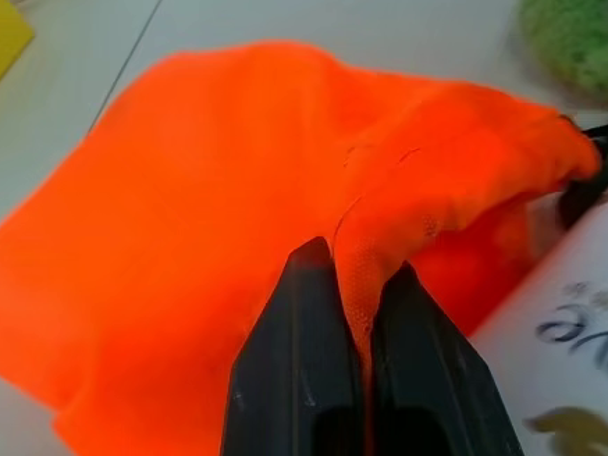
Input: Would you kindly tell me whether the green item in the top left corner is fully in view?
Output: The green item is actually in the top right corner, and it is only partly in view.
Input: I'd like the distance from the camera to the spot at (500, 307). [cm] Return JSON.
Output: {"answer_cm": 10.6}
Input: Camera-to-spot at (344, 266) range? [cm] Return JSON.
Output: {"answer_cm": 7.4}
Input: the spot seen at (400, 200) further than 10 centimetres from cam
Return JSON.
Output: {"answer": false}
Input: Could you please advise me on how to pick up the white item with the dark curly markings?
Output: Grip it gently and steadily, taking care not to scratch or smudge its markings.
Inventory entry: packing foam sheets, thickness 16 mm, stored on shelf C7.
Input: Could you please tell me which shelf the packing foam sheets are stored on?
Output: The packing foam sheets are stored on shelf C7.
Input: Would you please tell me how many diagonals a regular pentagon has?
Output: A regular pentagon has five diagonals.
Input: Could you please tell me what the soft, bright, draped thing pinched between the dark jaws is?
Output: An orange cloth
